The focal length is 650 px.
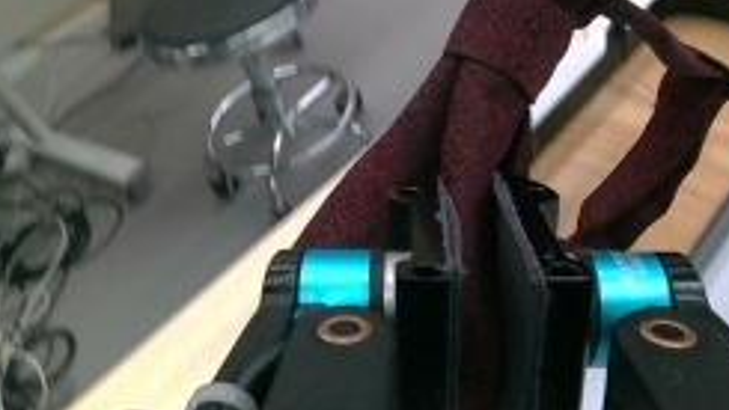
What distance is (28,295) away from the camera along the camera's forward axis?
4.589 ft

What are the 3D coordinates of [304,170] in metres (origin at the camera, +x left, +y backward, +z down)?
(0.126, -1.408, -0.074)

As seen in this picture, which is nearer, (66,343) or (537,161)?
(537,161)

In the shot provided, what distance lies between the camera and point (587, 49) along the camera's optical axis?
0.357 m

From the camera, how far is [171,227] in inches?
56.03

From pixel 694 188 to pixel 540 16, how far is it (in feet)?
0.779

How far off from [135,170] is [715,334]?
4.997ft

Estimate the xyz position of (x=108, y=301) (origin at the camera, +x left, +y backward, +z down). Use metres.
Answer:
(0.511, -1.331, 0.194)

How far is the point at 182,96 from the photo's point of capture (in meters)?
1.770

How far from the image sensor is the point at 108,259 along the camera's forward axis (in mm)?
1416

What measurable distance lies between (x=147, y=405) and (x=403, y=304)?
0.942 ft

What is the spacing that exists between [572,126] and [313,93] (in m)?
1.140

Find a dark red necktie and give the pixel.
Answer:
[519,66]

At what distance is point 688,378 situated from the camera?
0.061 meters

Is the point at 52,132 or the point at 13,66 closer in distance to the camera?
the point at 52,132

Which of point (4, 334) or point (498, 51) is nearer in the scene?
point (498, 51)

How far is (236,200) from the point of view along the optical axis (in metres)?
1.418

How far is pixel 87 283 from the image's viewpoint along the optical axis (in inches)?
54.44
